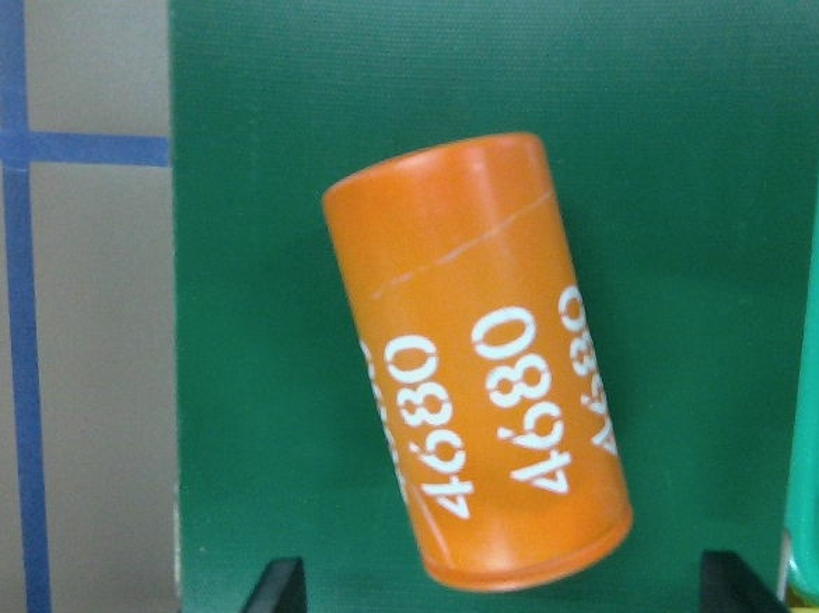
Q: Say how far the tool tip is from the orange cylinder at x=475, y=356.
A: Something like 2.7 in.
